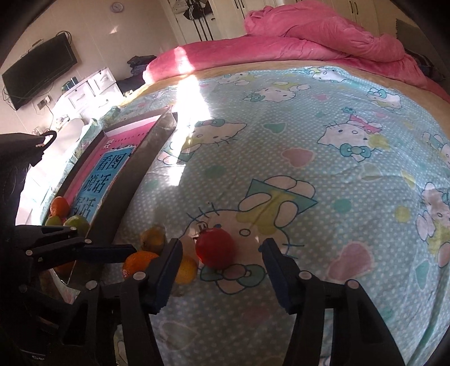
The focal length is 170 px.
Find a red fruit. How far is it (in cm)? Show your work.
Position in the image: (215, 248)
Edge pixels: (202, 229), (228, 267)
Size in pixels = √((228 − 202)² + (267 − 229)²) = 46 px
Real size ≈ 3.4 cm
Depth = focal length × real size / size in pixels = 170 × 3.4 / 46 = 12.6 cm
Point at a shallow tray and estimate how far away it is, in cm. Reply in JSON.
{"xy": [132, 180], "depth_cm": 20.4}
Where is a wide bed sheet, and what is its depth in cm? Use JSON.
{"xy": [323, 158], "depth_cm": 15.7}
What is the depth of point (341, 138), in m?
0.166
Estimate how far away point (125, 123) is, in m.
0.308
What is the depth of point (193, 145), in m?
0.229
